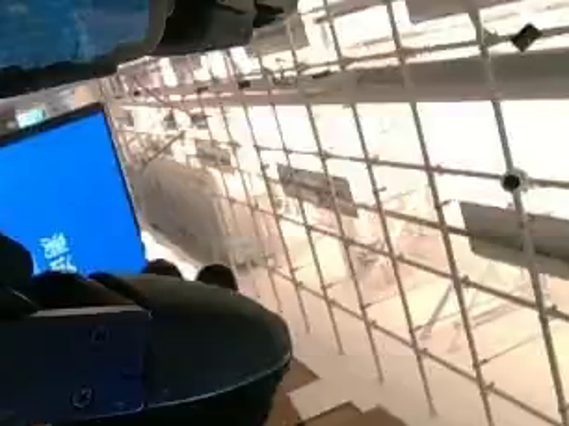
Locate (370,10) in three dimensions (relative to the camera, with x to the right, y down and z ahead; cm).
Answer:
(44.0, -105.9, 388.1)

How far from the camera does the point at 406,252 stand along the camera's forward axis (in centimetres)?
446.4

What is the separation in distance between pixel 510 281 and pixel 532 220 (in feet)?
1.409

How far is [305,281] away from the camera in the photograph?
217.94 inches

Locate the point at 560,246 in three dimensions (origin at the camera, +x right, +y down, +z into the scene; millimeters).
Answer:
(1194, 142, 3451)

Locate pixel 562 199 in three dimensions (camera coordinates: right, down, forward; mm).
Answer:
(1172, -61, 3356)

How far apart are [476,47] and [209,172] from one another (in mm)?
3197

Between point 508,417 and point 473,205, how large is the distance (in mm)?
1128

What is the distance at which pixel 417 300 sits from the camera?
452.2cm

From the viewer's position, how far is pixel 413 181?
4157mm

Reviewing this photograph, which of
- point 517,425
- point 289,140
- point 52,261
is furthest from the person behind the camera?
point 289,140

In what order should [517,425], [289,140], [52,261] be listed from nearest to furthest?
1. [52,261]
2. [517,425]
3. [289,140]

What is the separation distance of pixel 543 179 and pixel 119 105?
13.714 ft

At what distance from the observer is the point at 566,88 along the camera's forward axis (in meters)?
2.954

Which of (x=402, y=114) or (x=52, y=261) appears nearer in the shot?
(x=52, y=261)

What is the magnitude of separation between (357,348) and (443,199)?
5.126 ft

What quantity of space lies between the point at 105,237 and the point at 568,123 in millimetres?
2364

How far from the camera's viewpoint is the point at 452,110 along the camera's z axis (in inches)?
145.38

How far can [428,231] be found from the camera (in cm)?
419.6

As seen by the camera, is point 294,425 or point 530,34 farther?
point 294,425

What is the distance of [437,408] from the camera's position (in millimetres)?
4447

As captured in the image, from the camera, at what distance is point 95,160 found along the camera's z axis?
4.352ft
